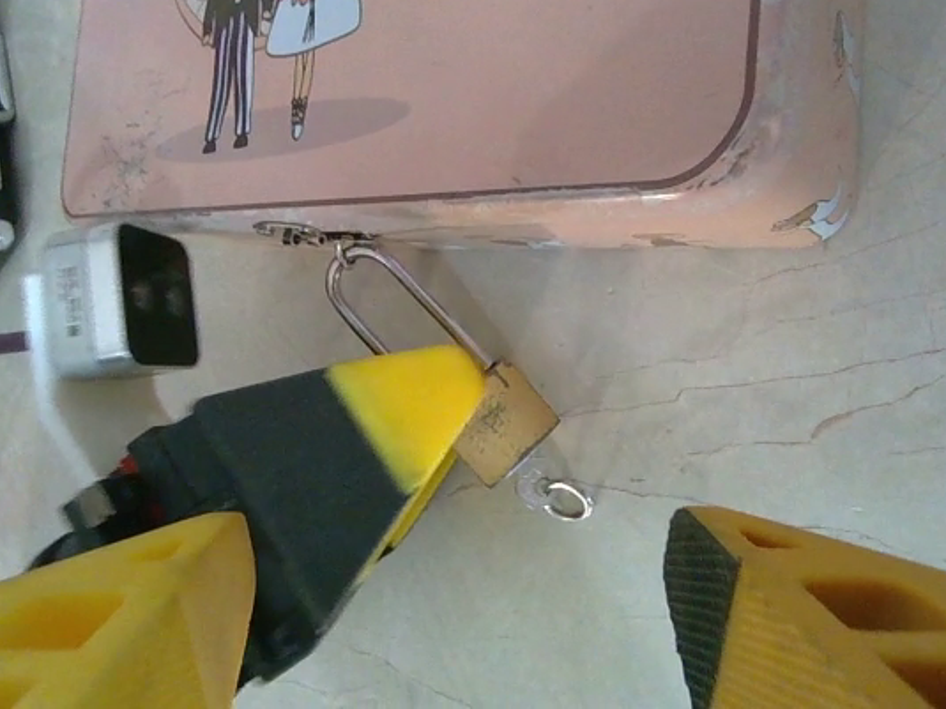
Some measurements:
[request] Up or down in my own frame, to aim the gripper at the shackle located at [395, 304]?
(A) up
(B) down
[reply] (B)
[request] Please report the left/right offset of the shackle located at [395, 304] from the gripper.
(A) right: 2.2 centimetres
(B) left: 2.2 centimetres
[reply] (B)
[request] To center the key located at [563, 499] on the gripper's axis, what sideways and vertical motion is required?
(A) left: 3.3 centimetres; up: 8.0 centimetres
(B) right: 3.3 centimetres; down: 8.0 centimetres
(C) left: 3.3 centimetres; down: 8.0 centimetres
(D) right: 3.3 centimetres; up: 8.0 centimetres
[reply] (B)
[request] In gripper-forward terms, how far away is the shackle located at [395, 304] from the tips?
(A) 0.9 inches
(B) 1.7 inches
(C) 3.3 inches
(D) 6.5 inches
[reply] (D)
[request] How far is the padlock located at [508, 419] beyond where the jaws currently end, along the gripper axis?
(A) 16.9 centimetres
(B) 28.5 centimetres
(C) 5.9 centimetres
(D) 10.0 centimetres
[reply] (D)
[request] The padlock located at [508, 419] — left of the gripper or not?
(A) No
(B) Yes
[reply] (A)
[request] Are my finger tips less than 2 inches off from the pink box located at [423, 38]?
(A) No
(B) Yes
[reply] (A)
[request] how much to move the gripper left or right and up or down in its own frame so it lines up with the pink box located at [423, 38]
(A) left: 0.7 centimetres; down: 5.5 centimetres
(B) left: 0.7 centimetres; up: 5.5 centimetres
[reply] (B)
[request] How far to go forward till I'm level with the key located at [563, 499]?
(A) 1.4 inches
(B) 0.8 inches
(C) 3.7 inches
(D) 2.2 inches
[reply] (C)
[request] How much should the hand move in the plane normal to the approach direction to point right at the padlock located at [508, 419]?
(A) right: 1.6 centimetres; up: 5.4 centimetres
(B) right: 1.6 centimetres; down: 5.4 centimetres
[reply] (B)
